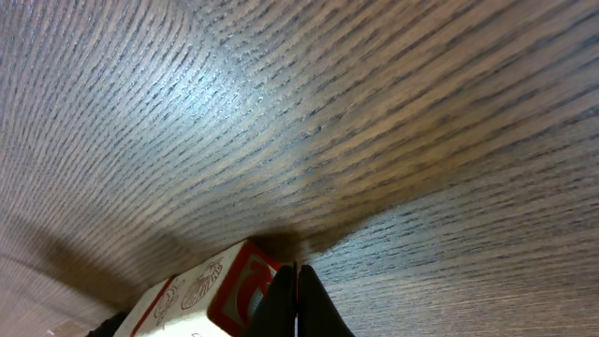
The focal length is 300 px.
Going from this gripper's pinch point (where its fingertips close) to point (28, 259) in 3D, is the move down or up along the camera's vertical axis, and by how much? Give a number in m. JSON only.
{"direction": "down", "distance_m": 0.024}

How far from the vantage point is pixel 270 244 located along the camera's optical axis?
10.3 cm

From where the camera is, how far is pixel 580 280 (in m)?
0.074

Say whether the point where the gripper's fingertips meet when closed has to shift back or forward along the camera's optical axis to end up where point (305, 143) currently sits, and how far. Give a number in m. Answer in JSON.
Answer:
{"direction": "back", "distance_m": 0.019}

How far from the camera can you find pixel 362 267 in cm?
9.6

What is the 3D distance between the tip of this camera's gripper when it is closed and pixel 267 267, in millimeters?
14

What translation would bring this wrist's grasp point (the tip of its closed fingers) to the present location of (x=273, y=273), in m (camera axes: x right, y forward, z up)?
(-0.008, 0.009, -0.002)

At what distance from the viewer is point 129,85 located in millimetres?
83

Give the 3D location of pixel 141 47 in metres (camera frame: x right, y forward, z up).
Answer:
(-0.038, 0.074, 0.030)

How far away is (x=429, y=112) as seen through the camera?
6.2 centimetres

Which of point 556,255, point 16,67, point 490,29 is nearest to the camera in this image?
point 490,29

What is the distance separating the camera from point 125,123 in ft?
0.300

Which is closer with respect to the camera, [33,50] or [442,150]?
[442,150]

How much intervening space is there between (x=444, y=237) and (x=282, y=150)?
4.8 cm

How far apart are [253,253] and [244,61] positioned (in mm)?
64

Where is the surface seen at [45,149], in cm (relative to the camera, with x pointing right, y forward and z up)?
(-9.4, 11.3, 0.7)

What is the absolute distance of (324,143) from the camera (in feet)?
0.244

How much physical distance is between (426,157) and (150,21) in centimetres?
7.0

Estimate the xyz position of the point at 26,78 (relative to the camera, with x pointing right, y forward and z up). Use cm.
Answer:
(-8.4, 9.4, 2.8)

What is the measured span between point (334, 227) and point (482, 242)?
0.126ft

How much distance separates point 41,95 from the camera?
0.096 m

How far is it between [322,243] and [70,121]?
0.091m

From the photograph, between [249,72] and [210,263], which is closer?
[249,72]

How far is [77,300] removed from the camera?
20.9 cm

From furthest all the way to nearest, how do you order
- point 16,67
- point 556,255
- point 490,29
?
point 16,67 > point 556,255 > point 490,29

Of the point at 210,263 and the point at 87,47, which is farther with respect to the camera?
the point at 210,263
